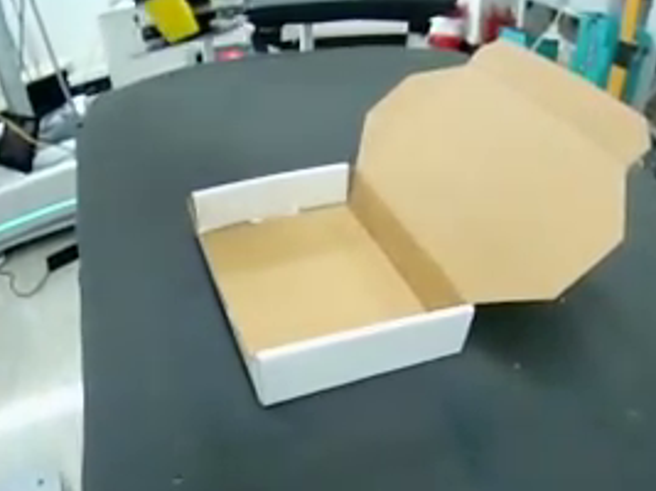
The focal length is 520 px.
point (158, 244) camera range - 436 millimeters
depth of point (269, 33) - 1446 millimeters
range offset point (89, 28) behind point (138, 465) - 2579 millimeters
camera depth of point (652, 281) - 422 millimeters
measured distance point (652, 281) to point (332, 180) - 312 millimeters
